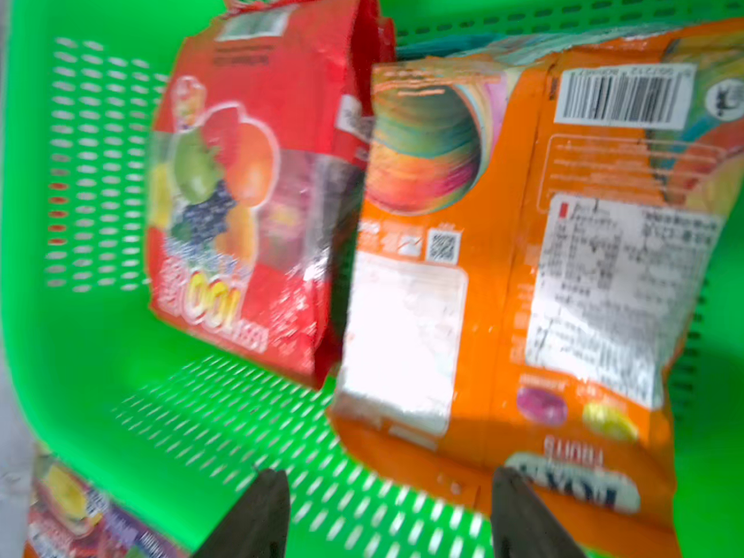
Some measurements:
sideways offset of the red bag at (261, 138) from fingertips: left by 2 in
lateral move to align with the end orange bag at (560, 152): right by 2 in
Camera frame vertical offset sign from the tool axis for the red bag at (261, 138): up
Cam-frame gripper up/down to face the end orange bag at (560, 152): up
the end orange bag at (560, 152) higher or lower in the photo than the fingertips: higher
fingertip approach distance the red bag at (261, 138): 5 in
